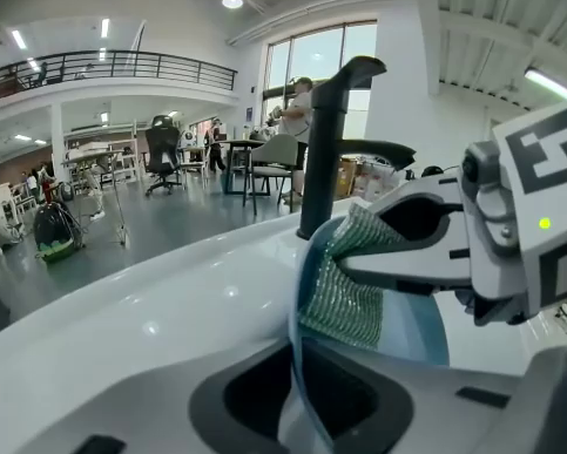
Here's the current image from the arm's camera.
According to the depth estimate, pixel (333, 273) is 0.13 m from the camera.
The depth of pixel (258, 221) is 1.66 m.
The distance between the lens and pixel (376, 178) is 2.94 m.
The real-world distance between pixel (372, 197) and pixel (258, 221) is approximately 2.38 m.
